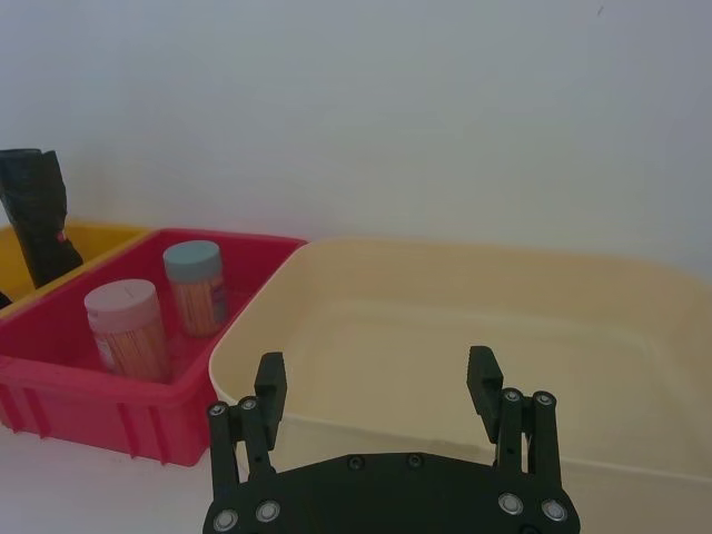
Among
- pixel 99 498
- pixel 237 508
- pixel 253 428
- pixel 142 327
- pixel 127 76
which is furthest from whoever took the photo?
pixel 127 76

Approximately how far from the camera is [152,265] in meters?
0.443

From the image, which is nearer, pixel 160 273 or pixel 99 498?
pixel 99 498

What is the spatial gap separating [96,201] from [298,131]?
0.928 feet

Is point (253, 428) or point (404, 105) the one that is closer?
point (253, 428)

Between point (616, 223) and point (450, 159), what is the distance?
15.9 centimetres

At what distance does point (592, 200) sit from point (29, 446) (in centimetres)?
48.3

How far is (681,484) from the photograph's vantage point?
0.167 metres

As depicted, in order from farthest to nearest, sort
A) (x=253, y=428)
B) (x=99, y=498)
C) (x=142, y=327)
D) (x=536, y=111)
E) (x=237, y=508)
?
1. (x=536, y=111)
2. (x=142, y=327)
3. (x=99, y=498)
4. (x=253, y=428)
5. (x=237, y=508)

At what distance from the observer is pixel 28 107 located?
481 millimetres

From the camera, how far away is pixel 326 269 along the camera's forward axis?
43.4 centimetres

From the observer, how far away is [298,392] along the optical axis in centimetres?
34.7

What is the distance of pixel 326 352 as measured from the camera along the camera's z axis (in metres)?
0.387

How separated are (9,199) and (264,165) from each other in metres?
0.225

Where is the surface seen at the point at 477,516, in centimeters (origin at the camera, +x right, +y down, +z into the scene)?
(2.7, 5.6, 9.7)

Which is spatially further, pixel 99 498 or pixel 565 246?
pixel 565 246

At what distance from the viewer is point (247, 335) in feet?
0.973

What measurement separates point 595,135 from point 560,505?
348 mm

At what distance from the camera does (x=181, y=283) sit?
0.373m

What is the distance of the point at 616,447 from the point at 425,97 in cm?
31.1

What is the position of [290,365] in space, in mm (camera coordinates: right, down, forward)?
(-57, 83, 368)

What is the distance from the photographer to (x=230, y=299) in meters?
0.458

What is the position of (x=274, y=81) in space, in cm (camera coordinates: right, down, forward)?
(-7.9, -17.4, 40.9)
